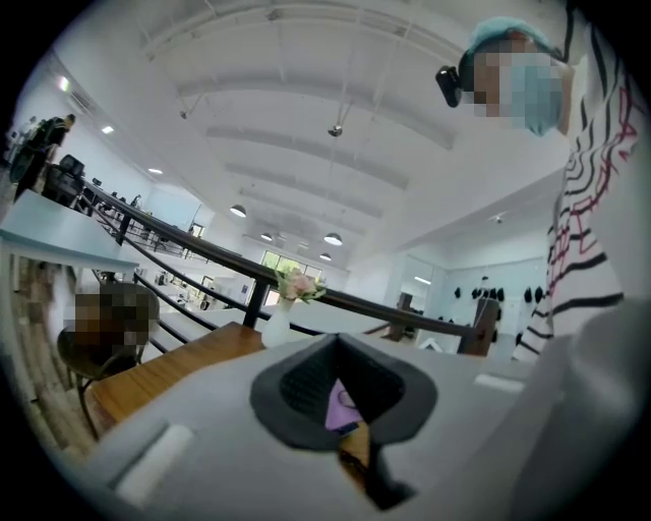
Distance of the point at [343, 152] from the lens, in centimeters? 304.3 centimeters
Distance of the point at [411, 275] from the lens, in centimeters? 401.3 centimeters
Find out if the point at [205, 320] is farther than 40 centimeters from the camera yes
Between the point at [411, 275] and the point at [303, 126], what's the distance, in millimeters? 4528 millimeters
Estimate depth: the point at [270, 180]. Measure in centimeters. 427.0 centimeters
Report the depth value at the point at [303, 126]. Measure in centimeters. 262.6 centimeters
